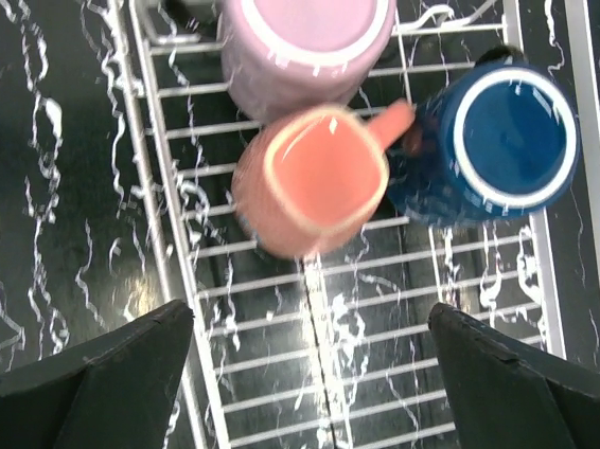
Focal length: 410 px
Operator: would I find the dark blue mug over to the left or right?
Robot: right
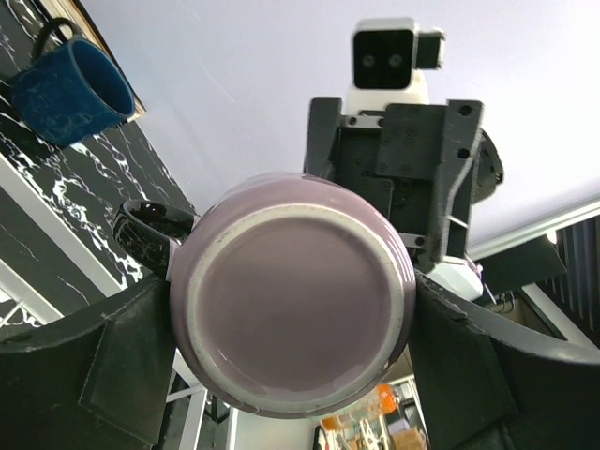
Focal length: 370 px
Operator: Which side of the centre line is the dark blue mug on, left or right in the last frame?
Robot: left
